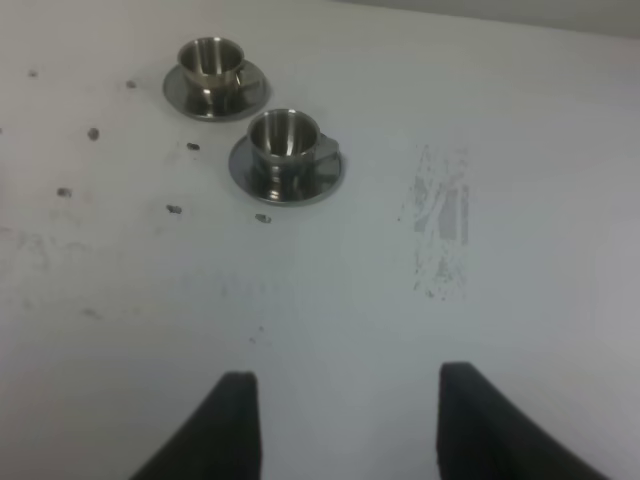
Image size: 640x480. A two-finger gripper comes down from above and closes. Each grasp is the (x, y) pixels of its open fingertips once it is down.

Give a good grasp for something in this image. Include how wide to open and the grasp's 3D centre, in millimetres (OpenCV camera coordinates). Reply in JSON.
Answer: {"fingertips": [[232, 171], [341, 169]], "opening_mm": 90, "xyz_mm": [-25, -60, 496]}

